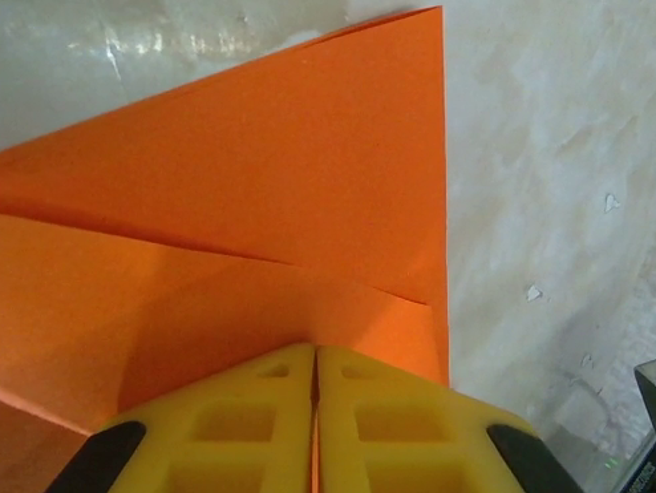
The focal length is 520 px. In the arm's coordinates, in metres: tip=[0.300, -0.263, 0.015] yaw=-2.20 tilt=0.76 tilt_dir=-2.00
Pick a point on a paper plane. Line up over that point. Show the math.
Paper plane: pixel (267, 176)
Going straight down, the gripper lands at: (311, 367)
Error right in the picture ≈ -0.010 m
Error up in the picture ≈ 0.039 m
Picture right, in the arm's axes = (cos(yaw), sin(yaw)) = (cos(-2.20), sin(-2.20)) = (-0.589, -0.808)
Picture up, in the arm's axes = (-sin(yaw), cos(yaw)) = (0.808, -0.589)
Move = error right × picture right + error up × picture up = -0.010 × (-0.589, -0.808) + 0.039 × (0.808, -0.589) = (0.037, -0.015) m
New position = tip + move = (0.300, -0.263) + (0.037, -0.015) = (0.337, -0.278) m
Length of the move = √(0.037² + (-0.015)²) = 0.040 m
Lined up before the move (within 0.02 m)? 0.040 ≥ 0.02, so no
